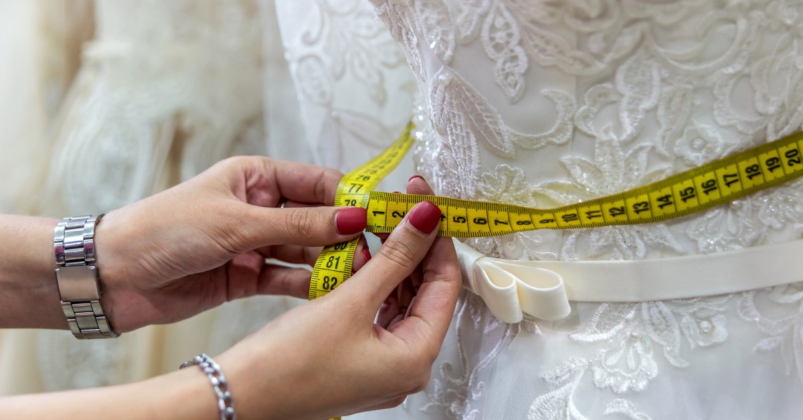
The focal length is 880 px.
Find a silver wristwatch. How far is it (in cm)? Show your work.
Pixel: (80, 277)
Edge pixels: (71, 218), (90, 336)
Apparent size = sqrt((90 - 71)^2 + (336 - 218)^2) = 120 px
Real size ≈ 5.8 cm
Distance from the camera = focal length * real size / apparent size = 880 * 5.8 / 120 = 42.5 cm
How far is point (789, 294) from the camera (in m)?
0.350
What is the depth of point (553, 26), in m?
0.334
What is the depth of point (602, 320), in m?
0.357
